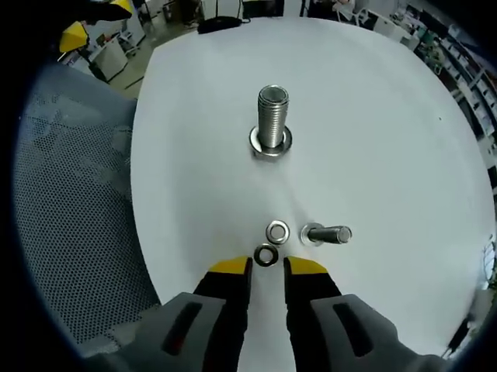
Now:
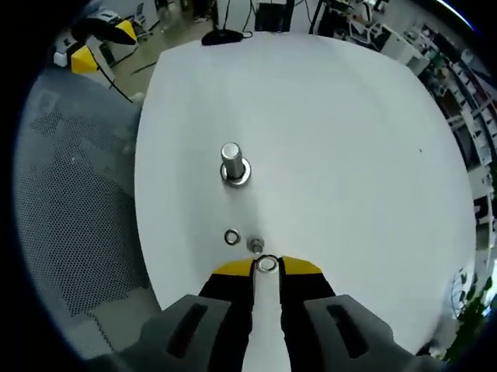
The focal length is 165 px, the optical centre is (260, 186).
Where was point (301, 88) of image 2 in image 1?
[314, 60]
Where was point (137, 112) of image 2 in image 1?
[132, 105]
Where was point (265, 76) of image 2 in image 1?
[273, 51]
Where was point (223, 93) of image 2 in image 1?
[230, 68]
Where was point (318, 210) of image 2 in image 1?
[370, 179]
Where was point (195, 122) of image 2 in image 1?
[202, 98]
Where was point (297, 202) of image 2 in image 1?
[348, 172]
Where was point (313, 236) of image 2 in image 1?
[372, 212]
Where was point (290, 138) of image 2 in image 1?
[320, 103]
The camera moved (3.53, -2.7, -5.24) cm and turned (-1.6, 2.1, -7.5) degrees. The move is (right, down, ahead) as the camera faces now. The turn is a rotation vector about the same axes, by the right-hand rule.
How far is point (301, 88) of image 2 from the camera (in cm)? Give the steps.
Same point in image 1: (314, 60)
Lens distortion: too large to triangulate
Estimated depth: about 25.6 cm
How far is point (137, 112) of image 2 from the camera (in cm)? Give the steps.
Same point in image 1: (132, 105)
Lens distortion: too large to triangulate
Estimated depth: about 23.1 cm
